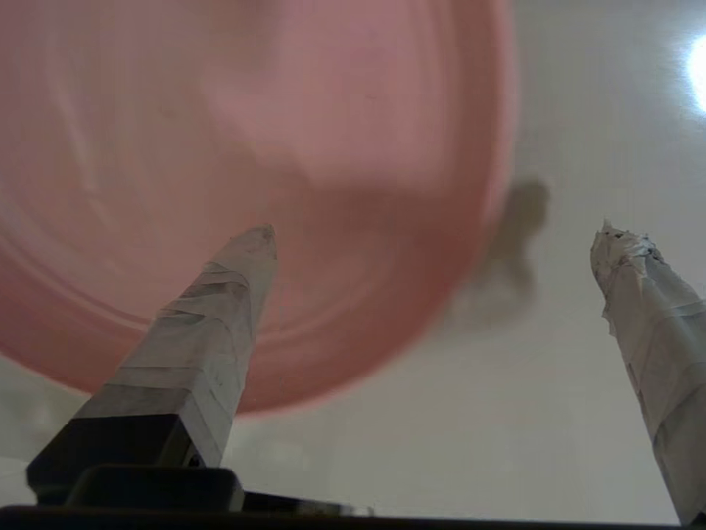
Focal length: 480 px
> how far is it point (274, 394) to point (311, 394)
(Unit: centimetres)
1.5 centimetres
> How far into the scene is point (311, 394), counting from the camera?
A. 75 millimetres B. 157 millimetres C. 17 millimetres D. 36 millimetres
B
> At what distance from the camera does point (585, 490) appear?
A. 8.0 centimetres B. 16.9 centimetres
B
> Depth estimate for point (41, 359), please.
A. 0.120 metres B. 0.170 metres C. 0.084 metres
B
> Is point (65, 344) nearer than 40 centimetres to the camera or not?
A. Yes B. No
A
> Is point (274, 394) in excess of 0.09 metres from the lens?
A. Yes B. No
A
